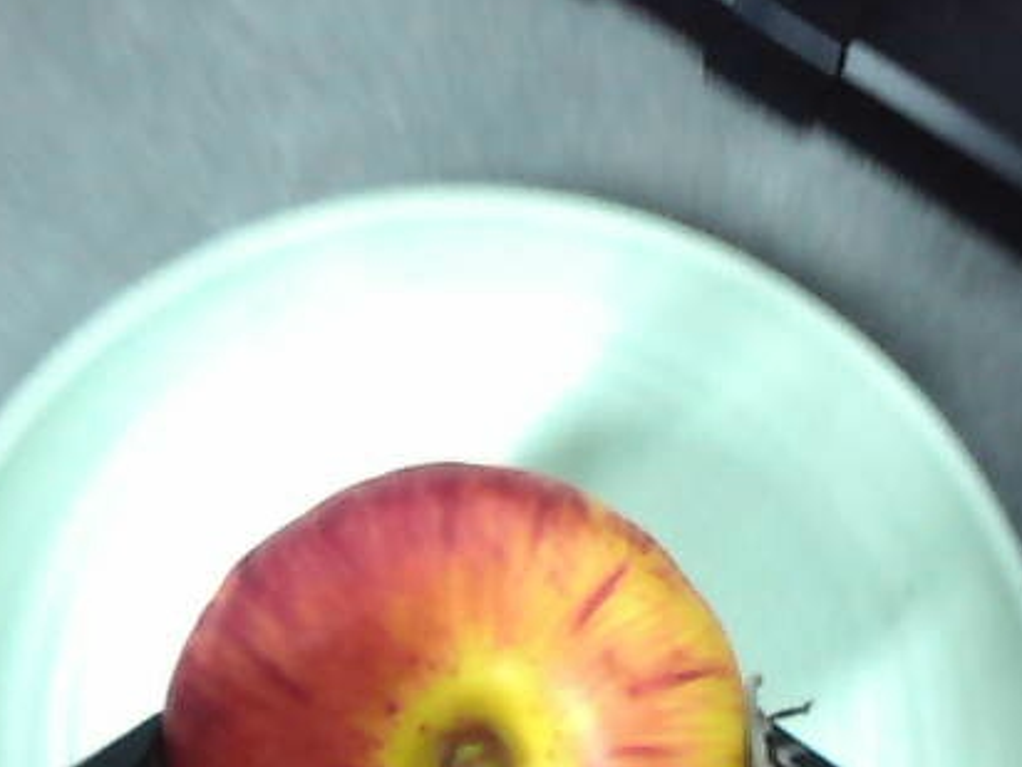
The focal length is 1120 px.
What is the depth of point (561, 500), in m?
0.119
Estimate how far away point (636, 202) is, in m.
0.218
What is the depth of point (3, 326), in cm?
23.3
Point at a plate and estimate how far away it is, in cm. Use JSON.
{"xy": [579, 338], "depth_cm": 21.2}
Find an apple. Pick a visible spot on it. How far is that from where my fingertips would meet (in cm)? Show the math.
Where the fingertips would meet: pixel (462, 743), depth: about 13.4 cm
Apple: pixel (457, 711), depth: about 11.2 cm
Forward = object depth - fingertip depth = 11.2 - 13.4 = -2.2 cm
Right of the fingertips: about 0.0 cm
Down from the fingertips: about -0.7 cm
Straight-line distance = sqrt(forward^2 + right^2 + down^2) = sqrt((-2.2)^2 + 0.0^2 + (-0.7)^2) = 2.3 cm
